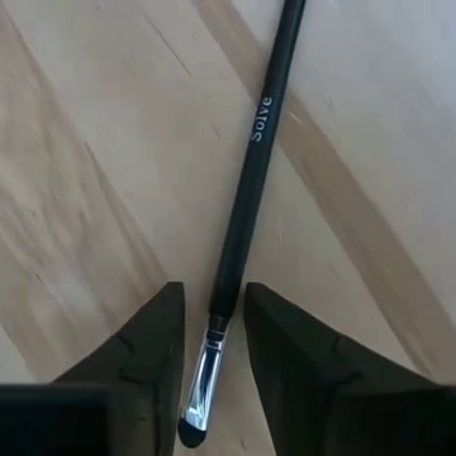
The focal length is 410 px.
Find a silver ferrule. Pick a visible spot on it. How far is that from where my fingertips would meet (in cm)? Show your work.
Where the fingertips would meet: pixel (218, 303), depth: about 11.0 cm
Silver ferrule: pixel (195, 416), depth: about 10.5 cm
Ahead = object depth - fingertip depth = 10.5 - 11.0 = -0.5 cm
Right of the fingertips: about -0.6 cm
Down from the fingertips: about 2.8 cm
Straight-line distance = sqrt(ahead^2 + right^2 + down^2) = sqrt((-0.5)^2 + (-0.6)^2 + 2.8^2) = 2.9 cm
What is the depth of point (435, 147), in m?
0.10
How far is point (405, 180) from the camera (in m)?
0.10
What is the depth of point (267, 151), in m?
0.10
